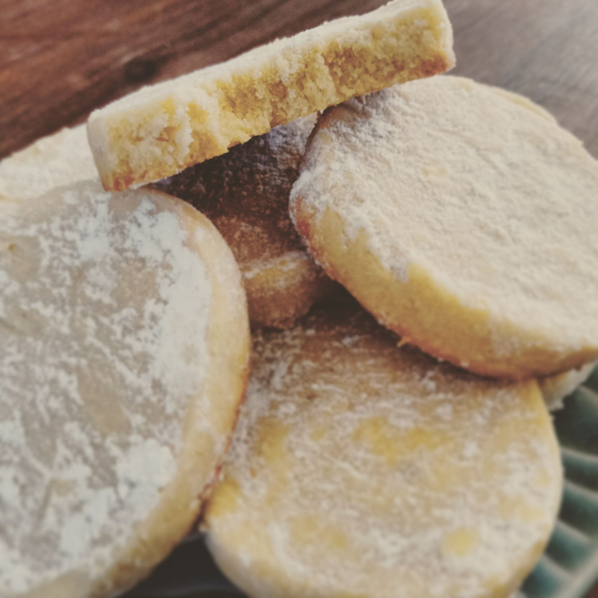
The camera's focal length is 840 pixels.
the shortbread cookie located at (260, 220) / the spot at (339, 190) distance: 2.0 centimeters
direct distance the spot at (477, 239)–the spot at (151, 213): 4.8 centimeters
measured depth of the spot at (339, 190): 12.3 centimeters
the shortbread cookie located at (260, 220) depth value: 13.8 centimeters
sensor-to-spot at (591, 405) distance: 12.8 centimeters
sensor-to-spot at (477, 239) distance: 12.1 centimeters
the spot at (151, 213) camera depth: 12.4 centimeters
